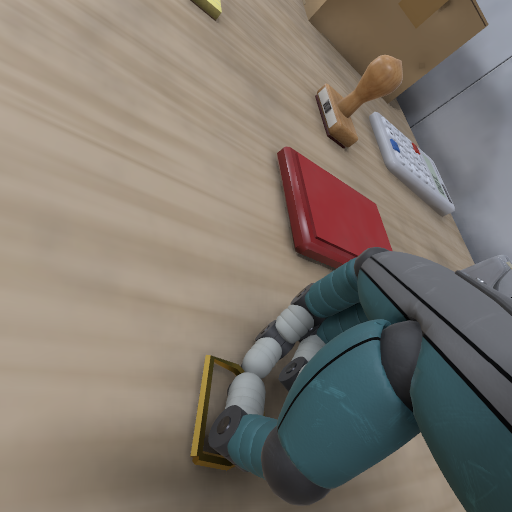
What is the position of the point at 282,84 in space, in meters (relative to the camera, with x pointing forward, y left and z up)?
(0.315, -0.023, 0.148)

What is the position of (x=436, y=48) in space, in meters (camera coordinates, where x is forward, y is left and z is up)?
(0.533, -0.263, 0.302)

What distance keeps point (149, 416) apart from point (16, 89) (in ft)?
0.402

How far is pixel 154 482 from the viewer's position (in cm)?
10.4

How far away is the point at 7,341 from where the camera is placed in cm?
9.5

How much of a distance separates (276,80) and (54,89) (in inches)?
8.26

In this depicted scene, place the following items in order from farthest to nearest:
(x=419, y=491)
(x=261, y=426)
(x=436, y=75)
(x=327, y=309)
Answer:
(x=436, y=75)
(x=419, y=491)
(x=327, y=309)
(x=261, y=426)

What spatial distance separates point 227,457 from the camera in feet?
0.361

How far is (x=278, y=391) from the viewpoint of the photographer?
0.152 metres

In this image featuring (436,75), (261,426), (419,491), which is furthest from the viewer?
(436,75)

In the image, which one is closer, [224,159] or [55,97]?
[55,97]

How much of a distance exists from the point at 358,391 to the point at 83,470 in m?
0.073

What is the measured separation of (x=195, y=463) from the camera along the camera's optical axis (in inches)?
4.40

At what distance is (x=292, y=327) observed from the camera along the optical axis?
14.6 centimetres

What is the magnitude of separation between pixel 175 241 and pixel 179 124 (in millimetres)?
73

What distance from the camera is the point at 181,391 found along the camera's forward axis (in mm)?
122

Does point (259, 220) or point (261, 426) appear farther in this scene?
point (259, 220)

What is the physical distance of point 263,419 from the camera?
0.342ft

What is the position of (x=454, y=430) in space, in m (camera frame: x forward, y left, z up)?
(0.056, -0.030, -0.027)

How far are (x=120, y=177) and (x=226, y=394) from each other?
93mm

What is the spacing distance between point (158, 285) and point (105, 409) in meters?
0.046

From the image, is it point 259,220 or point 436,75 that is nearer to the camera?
point 259,220

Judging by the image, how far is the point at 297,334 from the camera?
14.7 centimetres
